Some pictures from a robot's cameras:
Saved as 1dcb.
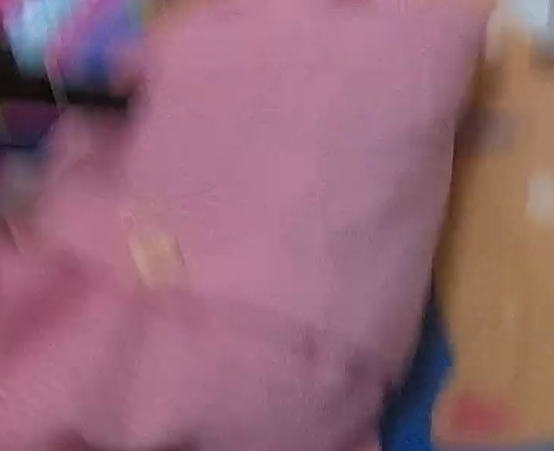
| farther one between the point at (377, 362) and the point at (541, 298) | point at (541, 298) |
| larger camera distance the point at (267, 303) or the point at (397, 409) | point at (397, 409) |
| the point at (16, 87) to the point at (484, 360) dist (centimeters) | 16.4 |
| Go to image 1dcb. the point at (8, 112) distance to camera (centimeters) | 15.9 |
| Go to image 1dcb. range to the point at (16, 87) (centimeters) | 15.2 |
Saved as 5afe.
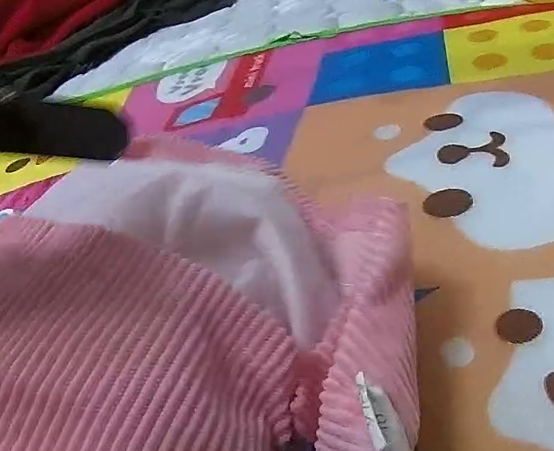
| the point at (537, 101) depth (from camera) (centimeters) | 30.7 |
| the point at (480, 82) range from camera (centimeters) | 34.6 |
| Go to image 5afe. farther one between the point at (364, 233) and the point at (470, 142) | point at (470, 142) |
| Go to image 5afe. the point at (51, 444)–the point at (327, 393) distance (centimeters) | 6.4 |
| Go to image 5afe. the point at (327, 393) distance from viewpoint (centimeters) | 12.8 |
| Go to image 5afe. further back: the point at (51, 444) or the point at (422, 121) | point at (422, 121) |
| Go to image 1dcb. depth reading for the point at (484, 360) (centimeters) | 17.0 |
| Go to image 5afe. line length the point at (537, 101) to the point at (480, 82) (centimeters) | 4.8 |
